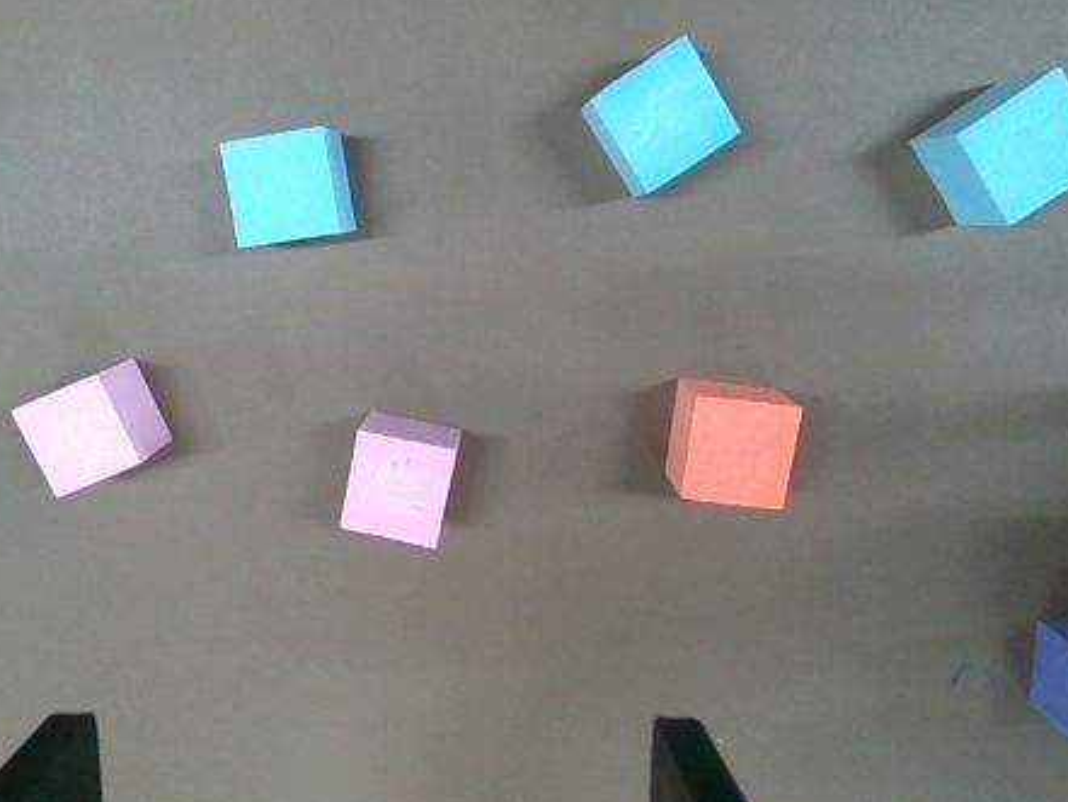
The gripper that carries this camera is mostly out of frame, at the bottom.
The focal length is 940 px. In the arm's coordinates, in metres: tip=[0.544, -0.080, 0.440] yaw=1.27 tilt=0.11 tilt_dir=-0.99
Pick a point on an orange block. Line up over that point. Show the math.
Orange block: pixel (735, 432)
Where the gripper would land: (466, 394)
Error right in the picture ~ 0.155 m
Error up in the picture ~ -0.015 m
Picture right, in the arm's axes = (cos(yaw), sin(yaw)) = (cos(1.27), sin(1.27)) = (0.296, 0.955)
Picture up, in the arm's axes = (-sin(yaw), cos(yaw)) = (-0.955, 0.296)
Move = error right * picture right + error up * picture up = 0.155 * (0.296, 0.955) + (-0.015) * (-0.955, 0.296) = (0.060, 0.144) m
Goal = tip + move = (0.544, -0.080) + (0.060, 0.144) = (0.604, 0.064) m
Length of the move = sqrt(0.060**2 + 0.144**2) = 0.156 m
Lined up to begin with (within 0.02 m)? 0.156 >= 0.02, so no
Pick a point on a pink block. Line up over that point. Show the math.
Pink block: pixel (100, 425)
Where the gripper would land: (466, 394)
Error right in the picture ~ -0.217 m
Error up in the picture ~ -0.008 m
Picture right, in the arm's axes = (cos(yaw), sin(yaw)) = (cos(1.27), sin(1.27)) = (0.296, 0.955)
Picture up, in the arm's axes = (-sin(yaw), cos(yaw)) = (-0.955, 0.296)
Move = error right * picture right + error up * picture up = -0.217 * (0.296, 0.955) + (-0.008) * (-0.955, 0.296) = (-0.057, -0.210) m
Goal = tip + move = (0.544, -0.080) + (-0.057, -0.210) = (0.487, -0.290) m
Length of the move = sqrt((-0.057)**2 + (-0.210)**2) = 0.218 m
Lined up to begin with (within 0.02 m)? 0.218 >= 0.02, so no
